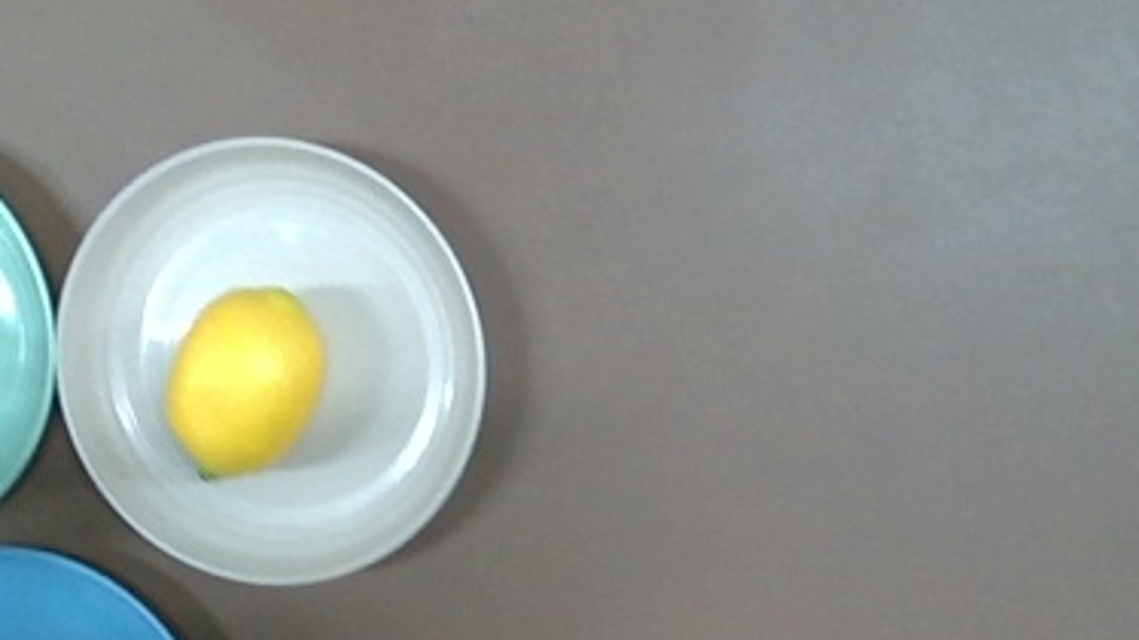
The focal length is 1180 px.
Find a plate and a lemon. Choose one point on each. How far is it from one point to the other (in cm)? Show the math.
Plate: at (232, 214), depth ~ 53.2 cm
Lemon: at (248, 376), depth ~ 48.6 cm
Offset across the image ~ 8.0 cm
Depth offset = 53.2 - 48.6 = 4.6 cm
Total distance = sqrt(offset across the image**2 + depth offset**2) = sqrt(8.0**2 + 4.6**2) = 9.2 cm
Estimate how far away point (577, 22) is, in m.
0.506
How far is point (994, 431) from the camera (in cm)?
50.9
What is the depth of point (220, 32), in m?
0.528
